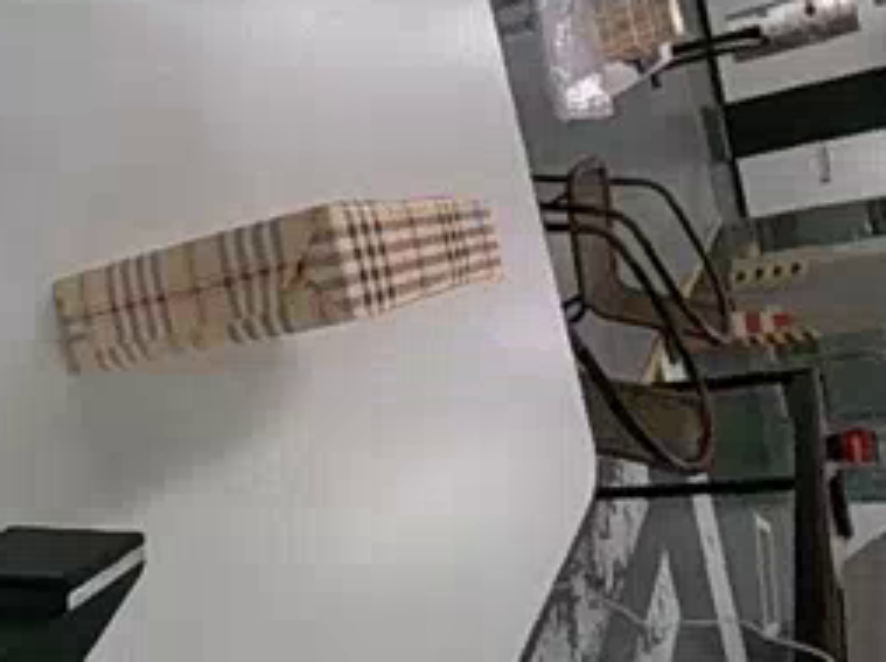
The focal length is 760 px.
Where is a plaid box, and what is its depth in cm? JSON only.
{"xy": [313, 267], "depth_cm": 18.6}
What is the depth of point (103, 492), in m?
0.233
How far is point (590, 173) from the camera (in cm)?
217.2
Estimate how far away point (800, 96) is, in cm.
873.9
